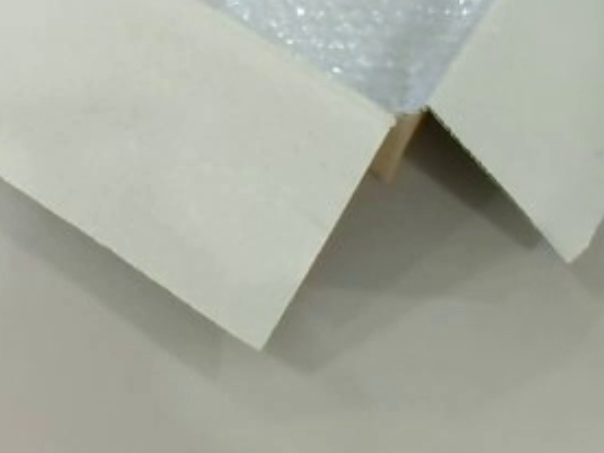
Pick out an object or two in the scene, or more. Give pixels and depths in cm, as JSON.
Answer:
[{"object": "cardboard box", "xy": [93, 128], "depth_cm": 36.4}]

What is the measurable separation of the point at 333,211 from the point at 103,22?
0.134m

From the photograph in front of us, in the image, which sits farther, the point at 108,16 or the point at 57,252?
the point at 57,252

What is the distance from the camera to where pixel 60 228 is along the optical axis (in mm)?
415

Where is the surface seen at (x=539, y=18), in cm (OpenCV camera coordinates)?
(10.2, -9.1, 32.7)

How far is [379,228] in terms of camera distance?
412mm

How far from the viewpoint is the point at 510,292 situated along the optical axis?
40.4cm

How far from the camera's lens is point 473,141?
318 mm

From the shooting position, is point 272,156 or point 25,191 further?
point 25,191

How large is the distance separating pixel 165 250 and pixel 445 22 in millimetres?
192

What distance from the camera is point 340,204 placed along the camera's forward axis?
0.332 metres

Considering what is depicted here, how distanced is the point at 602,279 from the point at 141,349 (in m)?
0.248

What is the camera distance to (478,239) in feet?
1.344

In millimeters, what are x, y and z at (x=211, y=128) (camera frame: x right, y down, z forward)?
(-39, -43, 342)

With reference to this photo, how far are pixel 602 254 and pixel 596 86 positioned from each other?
0.100m

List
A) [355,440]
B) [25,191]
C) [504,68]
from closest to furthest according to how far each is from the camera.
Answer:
[504,68], [355,440], [25,191]

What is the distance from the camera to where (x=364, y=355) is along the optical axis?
0.400 m

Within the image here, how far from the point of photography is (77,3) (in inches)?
13.63
